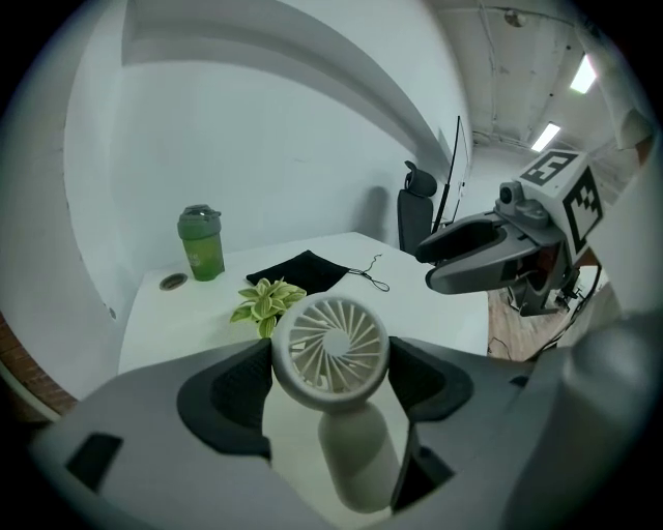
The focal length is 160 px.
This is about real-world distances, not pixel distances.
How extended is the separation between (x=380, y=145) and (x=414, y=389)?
1.00m

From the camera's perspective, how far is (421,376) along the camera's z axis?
0.220 ft

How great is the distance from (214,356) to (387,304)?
294 mm

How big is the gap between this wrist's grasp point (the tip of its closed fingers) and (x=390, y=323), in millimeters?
179

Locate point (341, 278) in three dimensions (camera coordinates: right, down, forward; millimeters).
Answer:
(26, 37, 363)

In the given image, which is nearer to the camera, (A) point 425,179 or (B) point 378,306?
(B) point 378,306

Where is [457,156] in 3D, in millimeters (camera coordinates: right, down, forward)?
(1024, -859, 903)

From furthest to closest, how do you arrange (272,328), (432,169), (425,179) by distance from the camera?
1. (432,169)
2. (425,179)
3. (272,328)

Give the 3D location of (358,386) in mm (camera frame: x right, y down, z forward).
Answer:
(17, 74, 79)

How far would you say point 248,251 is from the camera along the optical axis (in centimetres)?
43.7

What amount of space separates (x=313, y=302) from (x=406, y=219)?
72.8cm

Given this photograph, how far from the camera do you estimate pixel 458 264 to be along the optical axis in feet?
0.35

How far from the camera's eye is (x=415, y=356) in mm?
74

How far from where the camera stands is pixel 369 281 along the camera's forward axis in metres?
0.37

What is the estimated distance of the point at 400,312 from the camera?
28.0cm

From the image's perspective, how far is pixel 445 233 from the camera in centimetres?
15.9

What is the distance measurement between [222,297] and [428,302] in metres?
0.42

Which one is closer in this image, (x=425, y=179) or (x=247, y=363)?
(x=247, y=363)

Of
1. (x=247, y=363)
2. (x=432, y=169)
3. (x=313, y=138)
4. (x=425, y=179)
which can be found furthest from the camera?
(x=432, y=169)

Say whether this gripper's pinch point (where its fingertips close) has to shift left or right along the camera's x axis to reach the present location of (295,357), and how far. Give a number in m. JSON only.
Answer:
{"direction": "left", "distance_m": 0.029}

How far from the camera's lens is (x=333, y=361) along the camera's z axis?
0.09 m

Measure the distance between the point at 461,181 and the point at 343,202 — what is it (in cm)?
169.2

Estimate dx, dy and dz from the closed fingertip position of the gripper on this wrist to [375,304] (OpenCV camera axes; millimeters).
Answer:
(81, 28, 184)

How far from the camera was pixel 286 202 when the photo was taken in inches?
20.96

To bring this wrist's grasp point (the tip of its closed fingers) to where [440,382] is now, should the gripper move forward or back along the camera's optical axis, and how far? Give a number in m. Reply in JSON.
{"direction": "back", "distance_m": 0.057}

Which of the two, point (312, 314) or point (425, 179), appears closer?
point (312, 314)

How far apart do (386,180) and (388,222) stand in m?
0.32
